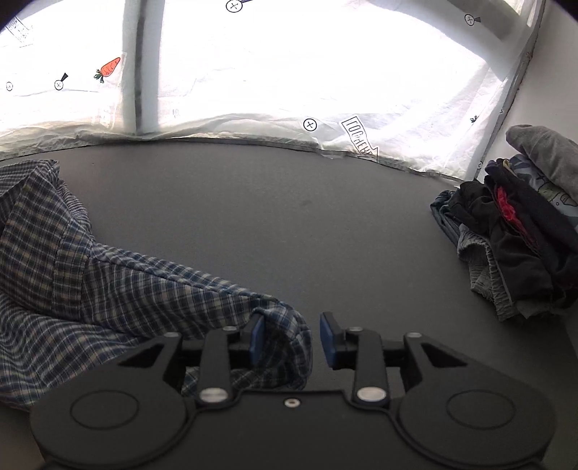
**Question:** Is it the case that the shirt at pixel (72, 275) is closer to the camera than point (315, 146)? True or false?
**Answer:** True

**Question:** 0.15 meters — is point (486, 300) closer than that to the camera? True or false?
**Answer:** False

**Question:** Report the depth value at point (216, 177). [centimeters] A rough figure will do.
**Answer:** 42 centimeters from the camera.

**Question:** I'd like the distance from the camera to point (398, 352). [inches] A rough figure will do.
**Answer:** The camera is 3 inches from point (398, 352).

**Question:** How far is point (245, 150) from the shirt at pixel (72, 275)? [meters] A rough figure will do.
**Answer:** roughly 0.41 meters

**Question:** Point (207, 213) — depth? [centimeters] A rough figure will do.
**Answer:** 36 centimeters, roughly.

